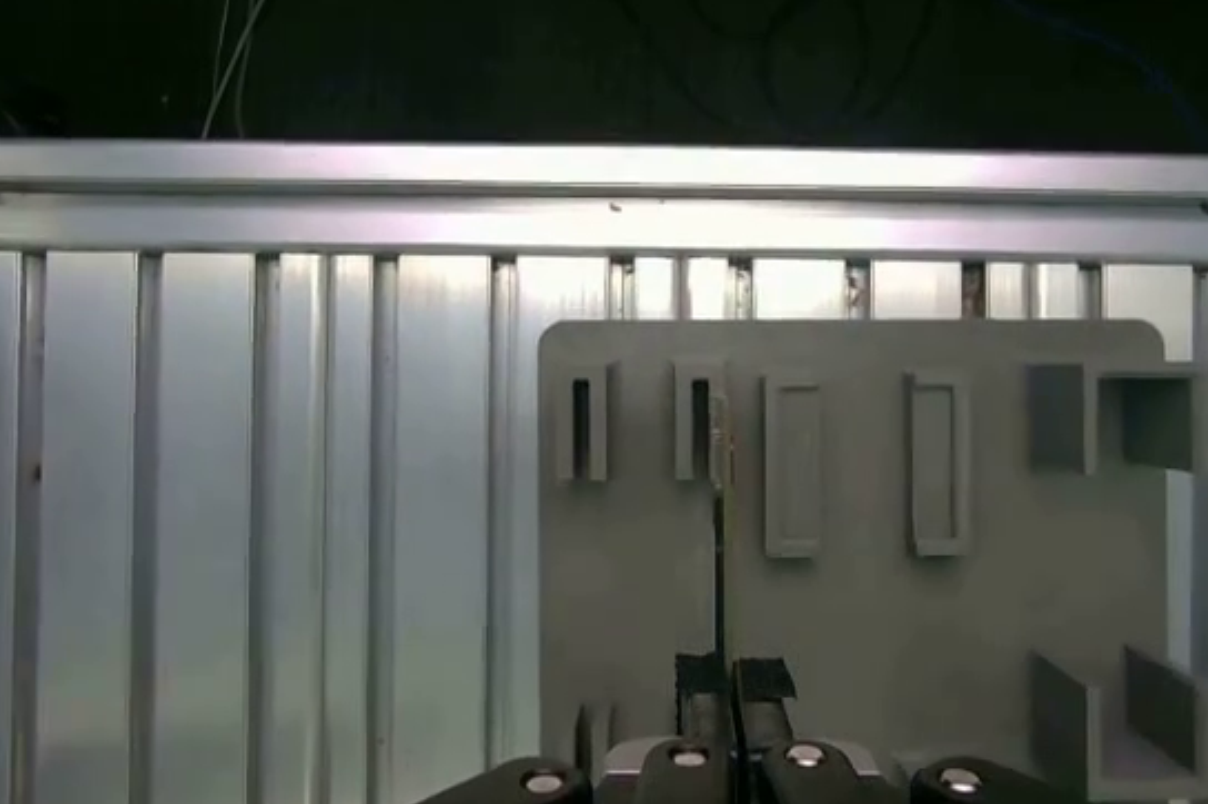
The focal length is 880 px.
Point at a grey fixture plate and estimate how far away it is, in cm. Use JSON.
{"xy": [949, 525], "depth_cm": 27.9}
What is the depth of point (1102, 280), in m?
0.299
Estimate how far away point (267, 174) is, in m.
0.295
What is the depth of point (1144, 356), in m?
0.292
